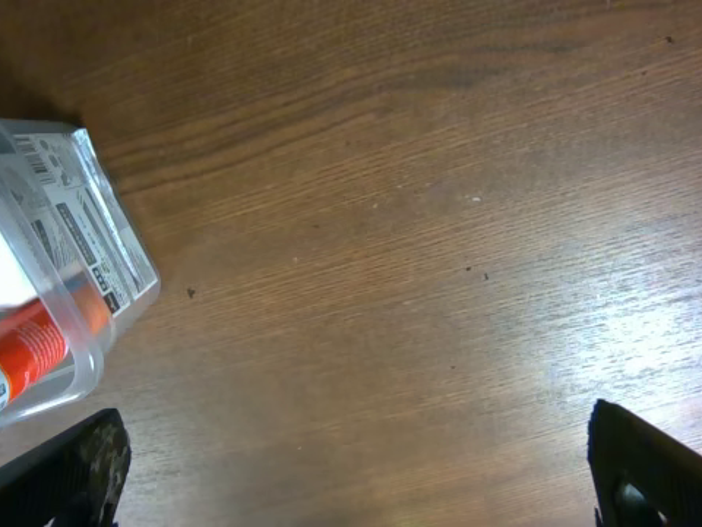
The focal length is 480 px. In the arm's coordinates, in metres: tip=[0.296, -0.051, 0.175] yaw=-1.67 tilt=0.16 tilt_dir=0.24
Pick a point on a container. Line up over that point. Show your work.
Container: pixel (27, 161)
Going straight down, the gripper lands at: (358, 233)
Offset right in the picture: about -0.141 m
Offset up in the picture: about 0.043 m
Picture right, in the arm's axes = (cos(yaw), sin(yaw)) = (cos(-1.67), sin(-1.67)) = (-0.099, -0.995)
Picture up, in the arm's axes = (-sin(yaw), cos(yaw)) = (0.995, -0.099)
Move = offset right * picture right + offset up * picture up = -0.141 * (-0.099, -0.995) + 0.043 * (0.995, -0.099) = (0.057, 0.136) m
Goal = tip + move = (0.296, -0.051) + (0.057, 0.136) = (0.353, 0.085) m
Distance to move = sqrt(0.057^2 + 0.136^2) = 0.147 m
Lined up before moving (within 0.02 m)? 0.147 >= 0.02, so no
